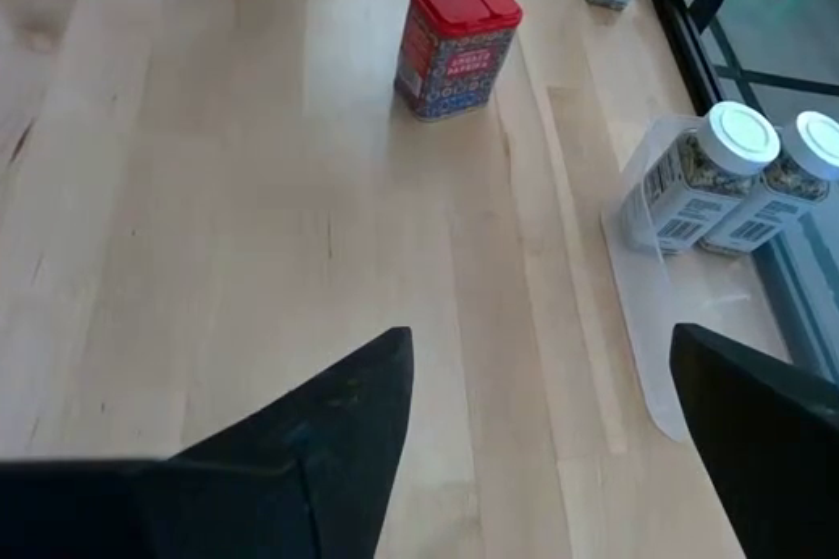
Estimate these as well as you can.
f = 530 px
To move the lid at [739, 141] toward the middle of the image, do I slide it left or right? left
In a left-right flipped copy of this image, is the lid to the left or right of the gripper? left
